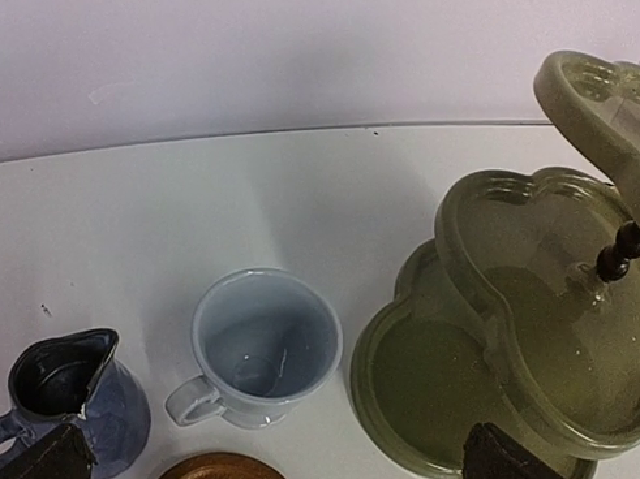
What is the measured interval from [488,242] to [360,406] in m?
0.15

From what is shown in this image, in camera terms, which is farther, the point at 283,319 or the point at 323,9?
the point at 323,9

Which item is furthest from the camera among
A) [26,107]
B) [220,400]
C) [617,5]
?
[617,5]

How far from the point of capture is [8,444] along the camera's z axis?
0.23 metres

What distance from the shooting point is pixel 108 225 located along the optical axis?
0.38m

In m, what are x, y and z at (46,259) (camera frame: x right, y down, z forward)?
(-0.240, 0.019, 0.340)

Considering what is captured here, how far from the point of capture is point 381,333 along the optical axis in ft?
1.19

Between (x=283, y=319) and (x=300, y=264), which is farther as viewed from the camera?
(x=300, y=264)

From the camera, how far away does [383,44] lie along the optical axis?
1.625ft

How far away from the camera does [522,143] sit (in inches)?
25.23

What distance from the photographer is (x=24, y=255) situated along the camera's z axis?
13.21 inches

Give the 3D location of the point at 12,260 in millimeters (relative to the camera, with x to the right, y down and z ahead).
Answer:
(-273, 21, 329)

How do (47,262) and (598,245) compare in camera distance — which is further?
(47,262)

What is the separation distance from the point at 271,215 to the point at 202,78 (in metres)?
0.17

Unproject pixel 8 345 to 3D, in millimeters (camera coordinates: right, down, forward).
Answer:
(-243, 87, 283)

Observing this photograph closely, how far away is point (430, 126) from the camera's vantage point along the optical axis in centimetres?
60.1

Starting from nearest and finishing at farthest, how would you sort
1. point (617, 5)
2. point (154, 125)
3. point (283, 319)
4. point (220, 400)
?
1. point (220, 400)
2. point (283, 319)
3. point (154, 125)
4. point (617, 5)

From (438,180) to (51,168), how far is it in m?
0.44

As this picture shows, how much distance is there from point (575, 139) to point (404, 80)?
41.1cm

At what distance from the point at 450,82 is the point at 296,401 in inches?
20.01

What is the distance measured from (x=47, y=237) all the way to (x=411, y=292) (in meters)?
0.34

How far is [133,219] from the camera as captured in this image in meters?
0.39

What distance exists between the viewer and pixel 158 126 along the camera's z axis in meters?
0.47
